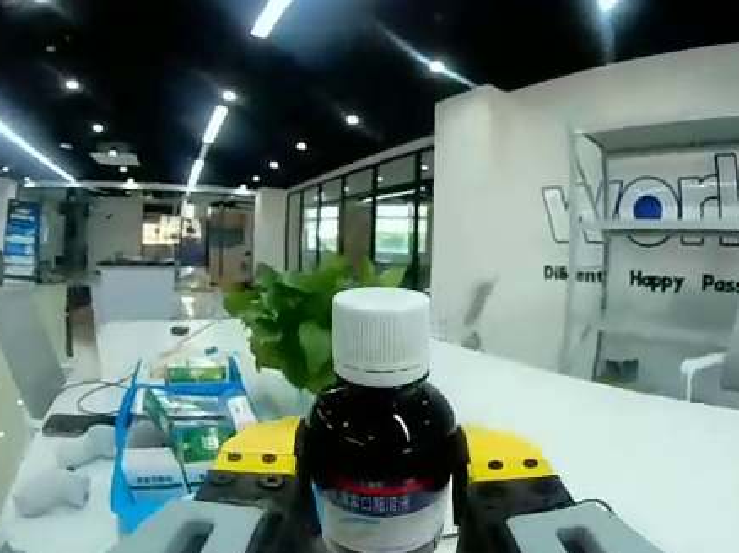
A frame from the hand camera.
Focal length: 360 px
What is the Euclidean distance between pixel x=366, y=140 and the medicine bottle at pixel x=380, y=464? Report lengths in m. 5.23 m
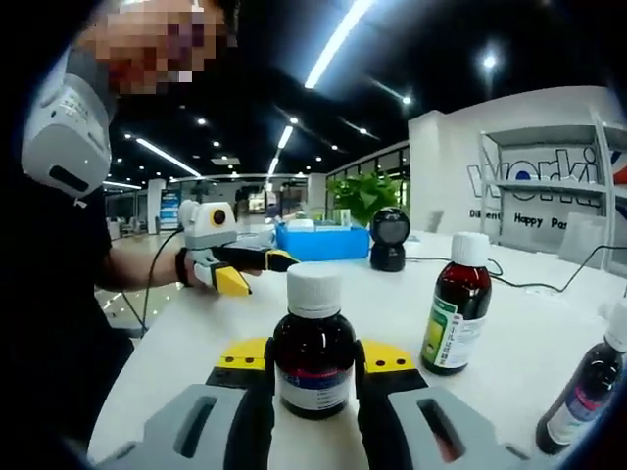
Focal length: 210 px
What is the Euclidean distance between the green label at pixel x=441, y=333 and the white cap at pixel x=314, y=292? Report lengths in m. 0.11 m
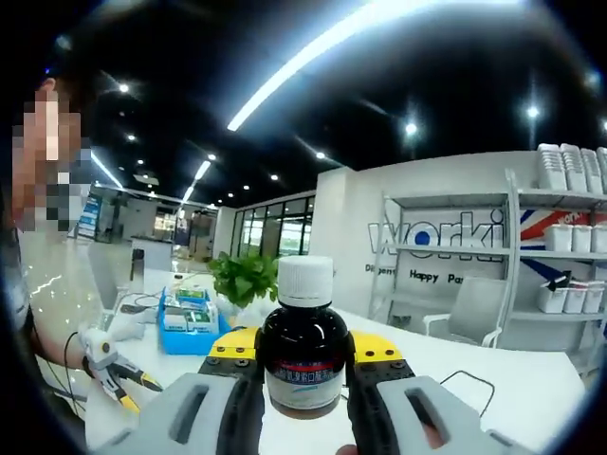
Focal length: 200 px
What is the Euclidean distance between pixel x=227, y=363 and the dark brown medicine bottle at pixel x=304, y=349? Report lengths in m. 0.03 m
